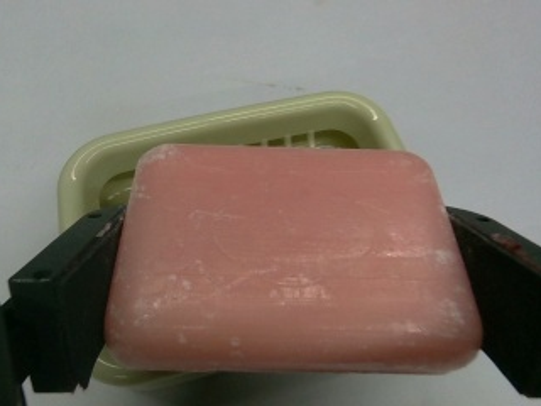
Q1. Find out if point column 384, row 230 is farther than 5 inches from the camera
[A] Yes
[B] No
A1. [B] No

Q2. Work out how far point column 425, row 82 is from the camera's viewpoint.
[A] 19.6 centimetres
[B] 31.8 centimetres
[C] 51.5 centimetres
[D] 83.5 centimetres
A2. [A] 19.6 centimetres

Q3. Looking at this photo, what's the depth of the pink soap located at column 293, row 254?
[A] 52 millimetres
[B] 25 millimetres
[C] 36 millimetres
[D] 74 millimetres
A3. [D] 74 millimetres

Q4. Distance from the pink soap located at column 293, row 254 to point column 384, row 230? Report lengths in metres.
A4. 0.020 metres

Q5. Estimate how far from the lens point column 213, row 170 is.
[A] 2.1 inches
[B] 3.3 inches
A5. [B] 3.3 inches

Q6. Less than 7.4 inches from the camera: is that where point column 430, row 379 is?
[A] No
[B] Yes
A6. [B] Yes

